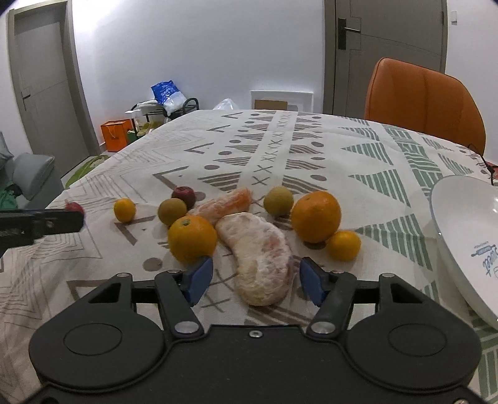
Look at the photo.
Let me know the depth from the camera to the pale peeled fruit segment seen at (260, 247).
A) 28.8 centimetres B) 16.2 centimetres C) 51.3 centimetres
B)
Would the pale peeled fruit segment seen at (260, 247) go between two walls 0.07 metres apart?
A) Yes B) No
A)
